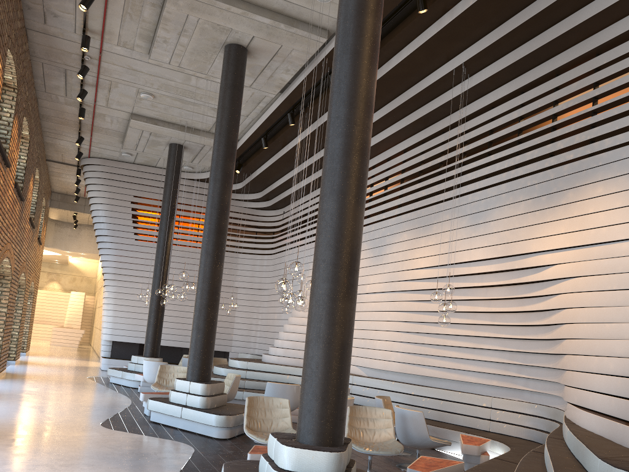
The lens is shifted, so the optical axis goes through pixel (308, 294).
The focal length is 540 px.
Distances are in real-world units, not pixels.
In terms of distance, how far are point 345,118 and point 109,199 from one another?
13.2 meters

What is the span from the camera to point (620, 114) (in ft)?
19.9

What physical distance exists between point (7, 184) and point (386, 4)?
6.79m

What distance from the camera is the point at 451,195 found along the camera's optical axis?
8.60 metres

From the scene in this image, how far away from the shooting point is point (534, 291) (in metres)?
7.03

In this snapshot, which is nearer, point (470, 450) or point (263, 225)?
point (470, 450)

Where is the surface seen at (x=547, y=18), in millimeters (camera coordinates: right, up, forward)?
(2864, 3306, 6478)

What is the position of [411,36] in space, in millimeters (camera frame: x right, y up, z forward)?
(1477, 3698, 7765)

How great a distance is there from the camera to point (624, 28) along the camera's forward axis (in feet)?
19.7

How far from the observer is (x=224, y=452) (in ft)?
22.2

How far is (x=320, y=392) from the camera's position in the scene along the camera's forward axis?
13.4ft

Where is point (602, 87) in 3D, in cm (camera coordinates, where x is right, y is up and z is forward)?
(344, 242, 633)

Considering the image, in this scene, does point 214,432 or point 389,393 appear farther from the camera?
point 389,393

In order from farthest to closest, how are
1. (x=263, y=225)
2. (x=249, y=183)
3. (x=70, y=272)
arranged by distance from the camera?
(x=70, y=272), (x=263, y=225), (x=249, y=183)

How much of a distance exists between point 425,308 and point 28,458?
616 centimetres

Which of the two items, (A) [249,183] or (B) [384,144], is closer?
(B) [384,144]

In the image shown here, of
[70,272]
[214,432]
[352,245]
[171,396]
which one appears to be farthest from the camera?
[70,272]

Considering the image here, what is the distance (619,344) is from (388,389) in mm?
4800

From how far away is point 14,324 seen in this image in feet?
50.0

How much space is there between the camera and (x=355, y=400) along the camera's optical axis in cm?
1020

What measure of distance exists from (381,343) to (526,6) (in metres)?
5.72

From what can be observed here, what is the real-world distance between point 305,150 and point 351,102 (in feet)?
27.1

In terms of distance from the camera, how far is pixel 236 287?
54.7ft
